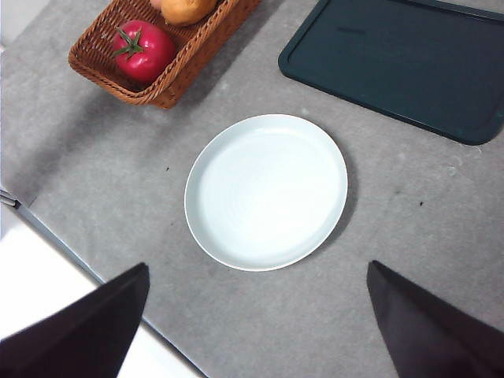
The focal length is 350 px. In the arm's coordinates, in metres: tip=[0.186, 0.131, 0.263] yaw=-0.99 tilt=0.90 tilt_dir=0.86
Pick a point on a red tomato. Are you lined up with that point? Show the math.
Red tomato: pixel (143, 48)
Going straight down, the gripper lands at: (343, 337)
Gap right in the image ≈ -0.206 m
Gap up in the image ≈ 0.335 m
Image right, in the arm's axes = (cos(yaw), sin(yaw)) = (cos(-0.99), sin(-0.99)) = (0.549, -0.836)
Image up, in the arm's axes = (-sin(yaw), cos(yaw)) = (0.836, 0.549)
Move = gap right · image right + gap up · image up = -0.206 · (0.549, -0.836) + 0.335 · (0.836, 0.549) = (0.167, 0.356) m
Goal = tip + move = (0.186, 0.131) + (0.167, 0.356) = (0.353, 0.487) m
Length of the move = √(0.167² + 0.356²) = 0.393 m
Lined up (within 0.02 m)? 0.393 ≥ 0.02, so no
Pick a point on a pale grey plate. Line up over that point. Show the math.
Pale grey plate: pixel (266, 191)
Going straight down, the gripper lands at: (343, 337)
Gap right in the image ≈ -0.069 m
Gap up in the image ≈ 0.152 m
Image right, in the arm's axes = (cos(yaw), sin(yaw)) = (cos(-0.99), sin(-0.99)) = (0.549, -0.836)
Image up, in the arm's axes = (-sin(yaw), cos(yaw)) = (0.836, 0.549)
Move = gap right · image right + gap up · image up = -0.069 · (0.549, -0.836) + 0.152 · (0.836, 0.549) = (0.089, 0.141) m
Goal = tip + move = (0.186, 0.131) + (0.089, 0.141) = (0.275, 0.272) m
Length of the move = √(0.089² + 0.141²) = 0.167 m
Lined up already (within 0.02 m)? 0.167 ≥ 0.02, so no
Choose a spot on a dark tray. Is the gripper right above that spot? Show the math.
Dark tray: pixel (398, 66)
Going straight down, the gripper lands at: (343, 337)
Gap right in the image ≈ 0.092 m
Gap up in the image ≈ 0.289 m
Image right, in the arm's axes = (cos(yaw), sin(yaw)) = (cos(-0.99), sin(-0.99)) = (0.549, -0.836)
Image up, in the arm's axes = (-sin(yaw), cos(yaw)) = (0.836, 0.549)
Move = gap right · image right + gap up · image up = 0.092 · (0.549, -0.836) + 0.289 · (0.836, 0.549) = (0.292, 0.082) m
Goal = tip + move = (0.186, 0.131) + (0.292, 0.082) = (0.478, 0.213) m
Length of the move = √(0.292² + 0.082²) = 0.303 m
Lined up (within 0.02 m)? 0.303 ≥ 0.02, so no
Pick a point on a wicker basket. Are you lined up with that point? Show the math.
Wicker basket: pixel (169, 83)
Going straight down, the gripper lands at: (343, 337)
Gap right in the image ≈ -0.174 m
Gap up in the image ≈ 0.287 m
Image right, in the arm's axes = (cos(yaw), sin(yaw)) = (cos(-0.99), sin(-0.99)) = (0.549, -0.836)
Image up, in the arm's axes = (-sin(yaw), cos(yaw)) = (0.836, 0.549)
Move = gap right · image right + gap up · image up = -0.174 · (0.549, -0.836) + 0.287 · (0.836, 0.549) = (0.144, 0.303) m
Goal = tip + move = (0.186, 0.131) + (0.144, 0.303) = (0.330, 0.434) m
Length of the move = √(0.144² + 0.303²) = 0.335 m
Lined up (within 0.02 m)? 0.335 ≥ 0.02, so no
